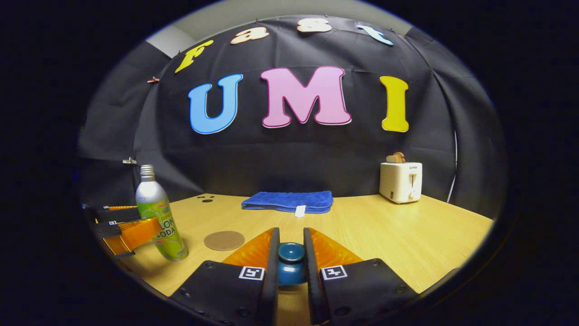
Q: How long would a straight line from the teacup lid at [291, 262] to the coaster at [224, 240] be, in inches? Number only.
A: 10.8
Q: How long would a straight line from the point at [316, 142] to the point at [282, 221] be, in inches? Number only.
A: 15.5
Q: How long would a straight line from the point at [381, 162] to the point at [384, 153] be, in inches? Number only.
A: 2.1
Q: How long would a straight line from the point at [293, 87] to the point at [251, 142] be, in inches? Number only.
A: 13.5
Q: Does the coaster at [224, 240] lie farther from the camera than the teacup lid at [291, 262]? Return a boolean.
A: True
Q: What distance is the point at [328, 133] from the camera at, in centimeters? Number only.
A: 60.1
